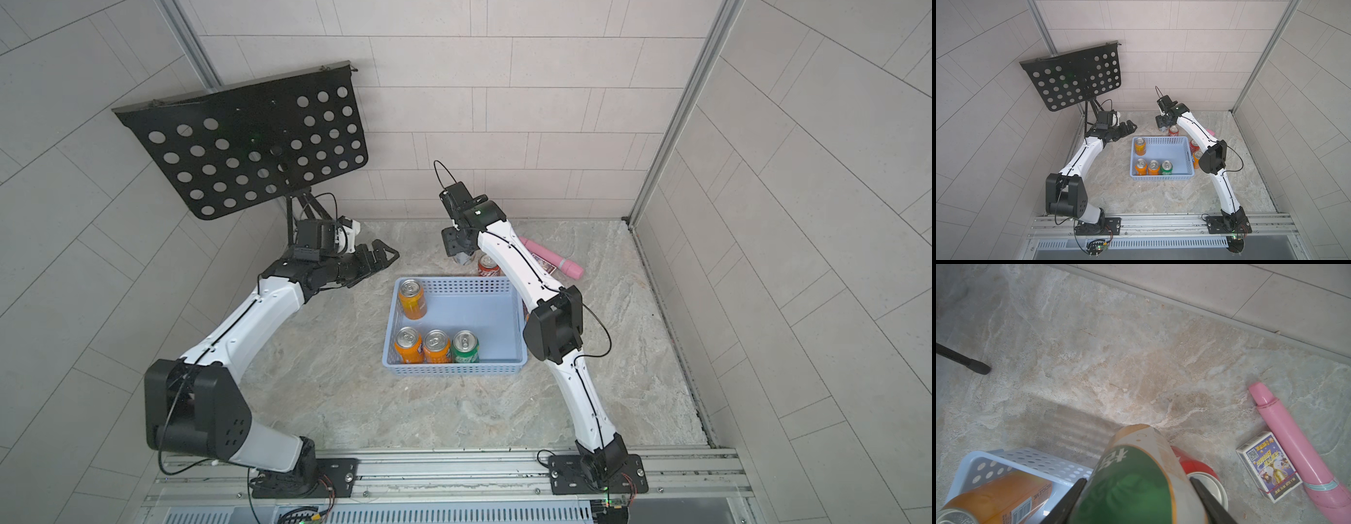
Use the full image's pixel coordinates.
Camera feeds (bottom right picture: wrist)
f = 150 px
Grasp planning: width of the small patterned card box at (1268, 466)? In mm, please. A rough figure will do. Spell it out.
Sixty-five millimetres.
